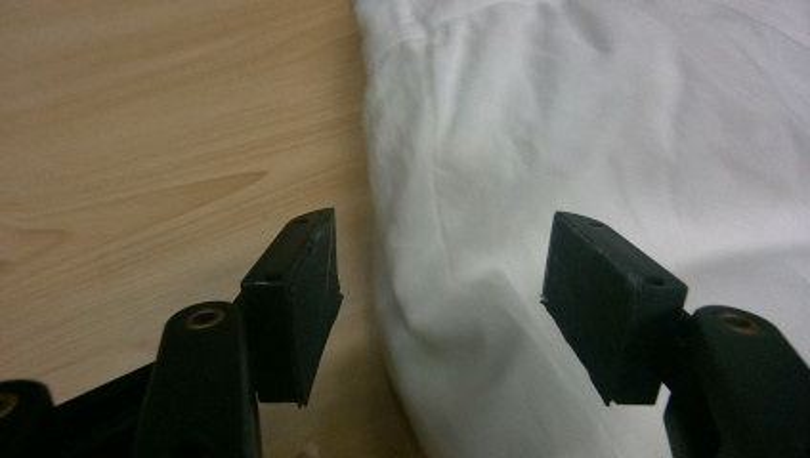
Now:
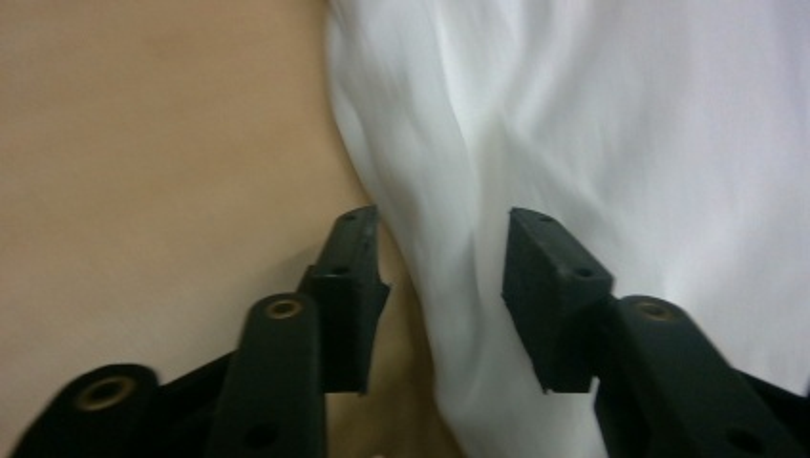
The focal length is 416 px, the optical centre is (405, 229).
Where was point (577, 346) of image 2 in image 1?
on the gripper
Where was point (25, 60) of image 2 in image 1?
[268, 217]
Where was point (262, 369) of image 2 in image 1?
on the gripper
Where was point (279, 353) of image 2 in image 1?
on the gripper
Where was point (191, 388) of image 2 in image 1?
on the gripper
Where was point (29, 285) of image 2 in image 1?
out of view
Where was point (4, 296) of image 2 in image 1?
out of view
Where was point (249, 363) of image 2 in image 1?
on the gripper
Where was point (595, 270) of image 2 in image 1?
on the gripper
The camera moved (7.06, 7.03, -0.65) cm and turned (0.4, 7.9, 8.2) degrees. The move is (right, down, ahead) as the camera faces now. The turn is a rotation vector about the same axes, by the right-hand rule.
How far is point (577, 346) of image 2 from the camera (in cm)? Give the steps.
Same point in image 1: it moves with the camera, so can't triangulate
Depth by eye ~ 7.7 cm
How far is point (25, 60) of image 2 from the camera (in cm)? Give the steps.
Same point in image 1: (268, 217)
Lens distortion: small
Corrected for the turn = (268, 217) rotated by (-0.4, -7.9, -8.2) degrees = (201, 244)
Parallax in y = 244 - 60 = 184 px
Pixels from centre = 244 - 229 = 15 px
Depth = (focal length * move down - pixels from centre * move ahead) / parallax = (416 * 7.03 - 15 * (-0.65)) / 184 = (2924.48 - (-9.75)) / 184 = 2934.23 / 184 = 15.9 cm
